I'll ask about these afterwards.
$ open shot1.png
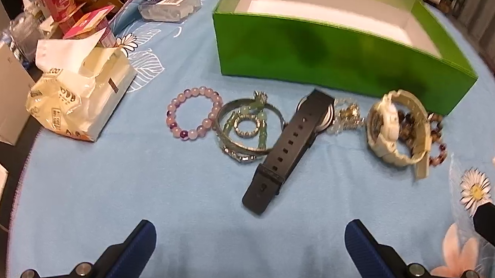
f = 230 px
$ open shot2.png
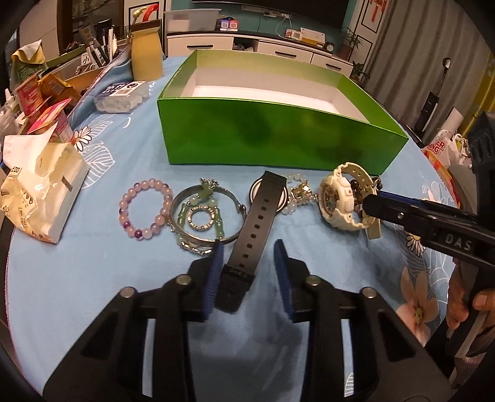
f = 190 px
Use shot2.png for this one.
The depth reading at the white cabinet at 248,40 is 139 cm.
